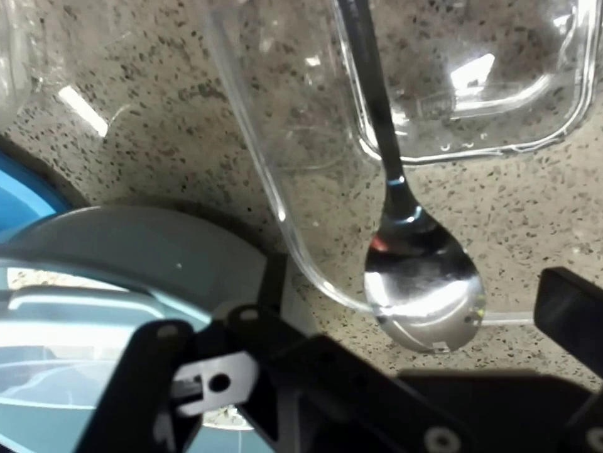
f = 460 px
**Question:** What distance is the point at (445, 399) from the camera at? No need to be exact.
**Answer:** The point at (445, 399) sits about 9 cm away.

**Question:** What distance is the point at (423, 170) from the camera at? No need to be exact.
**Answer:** The point at (423, 170) sits about 22 cm away.

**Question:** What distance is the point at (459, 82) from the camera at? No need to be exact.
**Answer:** The point at (459, 82) sits about 19 cm away.

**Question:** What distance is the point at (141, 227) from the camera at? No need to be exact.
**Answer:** The point at (141, 227) sits about 20 cm away.

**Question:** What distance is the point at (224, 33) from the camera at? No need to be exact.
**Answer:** The point at (224, 33) sits about 20 cm away.

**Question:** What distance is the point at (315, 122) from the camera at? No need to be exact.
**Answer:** The point at (315, 122) sits about 21 cm away.

